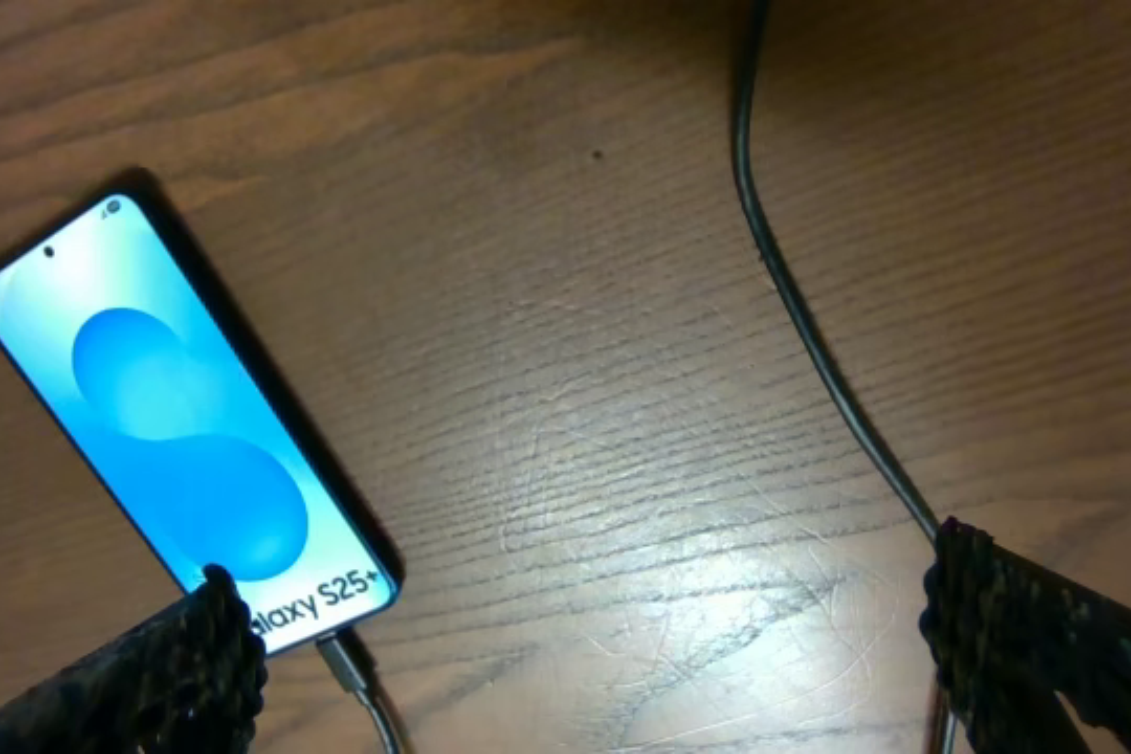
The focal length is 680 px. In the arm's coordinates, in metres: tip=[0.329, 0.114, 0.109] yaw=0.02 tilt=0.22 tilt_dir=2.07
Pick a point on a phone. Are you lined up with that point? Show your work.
Phone: at (105, 311)
Going straight down, the gripper lands at: (609, 399)
Offset right in the image ≈ -0.156 m
Offset up in the image ≈ 0.026 m
Image right, in the arm's axes = (cos(yaw), sin(yaw)) = (cos(0.02), sin(0.02)) = (1.000, 0.020)
Image up, in the arm's axes = (-sin(yaw), cos(yaw)) = (-0.020, 1.000)
Move = offset right * image right + offset up * image up = -0.156 * (1.000, 0.020) + 0.026 * (-0.020, 1.000) = (-0.157, 0.023) m
Goal = tip + move = (0.329, 0.114) + (-0.157, 0.023) = (0.172, 0.137) m
Distance to move = sqrt((-0.157)^2 + 0.023^2) = 0.159 m
Lined up (within 0.02 m)? 0.159 >= 0.02, so no
